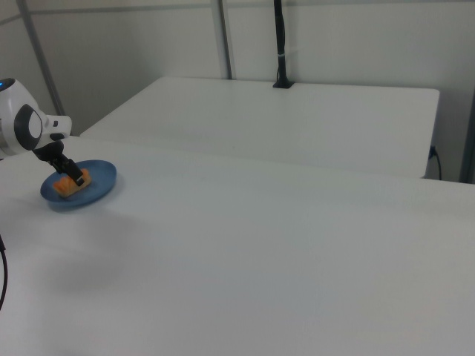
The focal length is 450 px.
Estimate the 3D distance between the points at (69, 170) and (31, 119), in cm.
20.6
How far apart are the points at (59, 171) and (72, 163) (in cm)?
14.1
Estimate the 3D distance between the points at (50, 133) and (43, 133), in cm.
1.7
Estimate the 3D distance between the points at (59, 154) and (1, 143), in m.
0.201
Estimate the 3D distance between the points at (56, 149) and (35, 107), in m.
0.135
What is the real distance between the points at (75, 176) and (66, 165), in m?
0.043
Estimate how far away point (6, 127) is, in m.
0.996
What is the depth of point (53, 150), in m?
1.179
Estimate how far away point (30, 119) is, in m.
1.025
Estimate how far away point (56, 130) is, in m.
1.133
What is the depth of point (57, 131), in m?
1.131
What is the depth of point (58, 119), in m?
1.158
